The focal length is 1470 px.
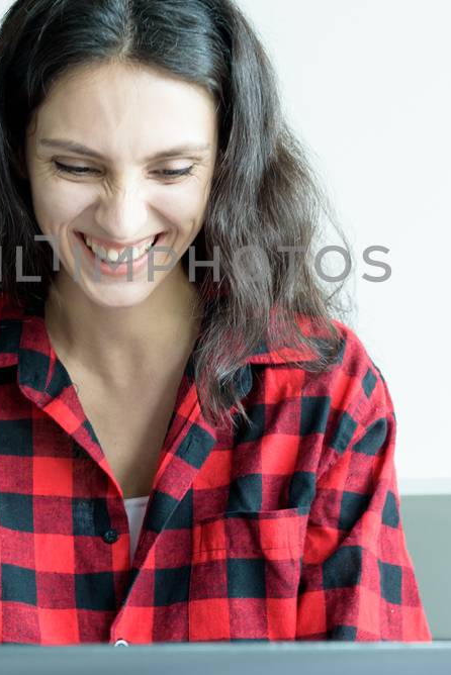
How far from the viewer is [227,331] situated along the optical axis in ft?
5.17

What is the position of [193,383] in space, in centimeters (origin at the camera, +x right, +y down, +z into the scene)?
(-3, 5, 156)

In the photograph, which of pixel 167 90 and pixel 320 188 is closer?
pixel 167 90

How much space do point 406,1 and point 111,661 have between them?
5.40ft

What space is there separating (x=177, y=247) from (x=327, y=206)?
0.96 ft

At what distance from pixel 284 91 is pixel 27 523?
877 mm

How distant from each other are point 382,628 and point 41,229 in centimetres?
57

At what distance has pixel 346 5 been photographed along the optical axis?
2179 mm

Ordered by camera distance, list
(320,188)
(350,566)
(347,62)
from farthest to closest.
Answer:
(347,62), (320,188), (350,566)

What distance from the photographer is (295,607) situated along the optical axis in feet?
4.99

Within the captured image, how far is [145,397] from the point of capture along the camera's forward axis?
1634 millimetres

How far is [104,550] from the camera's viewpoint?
61.0 inches

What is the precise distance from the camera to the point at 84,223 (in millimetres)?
1522

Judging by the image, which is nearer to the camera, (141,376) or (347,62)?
(141,376)

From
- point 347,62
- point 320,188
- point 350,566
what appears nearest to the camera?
point 350,566

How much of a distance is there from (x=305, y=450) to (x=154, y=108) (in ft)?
1.27

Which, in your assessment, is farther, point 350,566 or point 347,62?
point 347,62

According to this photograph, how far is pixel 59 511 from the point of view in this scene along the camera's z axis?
156cm

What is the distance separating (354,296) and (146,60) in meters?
0.73

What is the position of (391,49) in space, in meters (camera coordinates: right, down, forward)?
(0.25, -0.43, 2.18)

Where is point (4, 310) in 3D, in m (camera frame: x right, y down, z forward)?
(-0.25, -0.03, 1.67)

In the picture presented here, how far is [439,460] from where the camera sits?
217 centimetres

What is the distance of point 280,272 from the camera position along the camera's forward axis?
1658 millimetres
